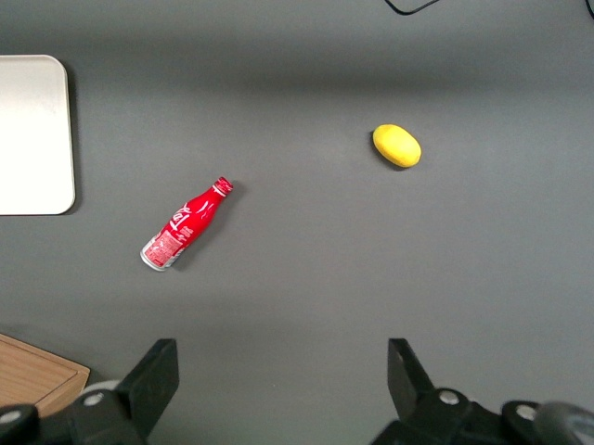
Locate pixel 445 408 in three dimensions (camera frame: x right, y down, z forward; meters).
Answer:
(0.038, 0.050, 0.098)

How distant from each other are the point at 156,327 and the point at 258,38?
19.49 inches

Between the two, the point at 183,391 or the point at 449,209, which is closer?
the point at 449,209

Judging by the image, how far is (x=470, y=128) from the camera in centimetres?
58.1

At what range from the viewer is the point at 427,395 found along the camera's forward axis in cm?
10.6

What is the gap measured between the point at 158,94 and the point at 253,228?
0.255 meters

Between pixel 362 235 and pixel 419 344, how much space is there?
0.726 feet

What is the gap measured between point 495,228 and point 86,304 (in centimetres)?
67.7

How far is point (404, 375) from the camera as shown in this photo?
0.120 m

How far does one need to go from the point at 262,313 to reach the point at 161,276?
17.6cm

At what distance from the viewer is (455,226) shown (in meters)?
0.597

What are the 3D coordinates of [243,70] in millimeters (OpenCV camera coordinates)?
(-91, -230, 569)

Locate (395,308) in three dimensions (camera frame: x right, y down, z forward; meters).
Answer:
(0.155, 0.148, 0.615)

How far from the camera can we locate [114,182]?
1.919 ft

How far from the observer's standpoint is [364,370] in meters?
0.630

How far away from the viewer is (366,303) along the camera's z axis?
2.012ft

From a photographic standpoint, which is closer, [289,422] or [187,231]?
[187,231]

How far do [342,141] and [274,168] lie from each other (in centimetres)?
11.7

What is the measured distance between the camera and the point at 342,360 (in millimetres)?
626

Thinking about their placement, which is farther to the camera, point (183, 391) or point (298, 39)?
point (183, 391)

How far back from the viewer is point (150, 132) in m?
0.578
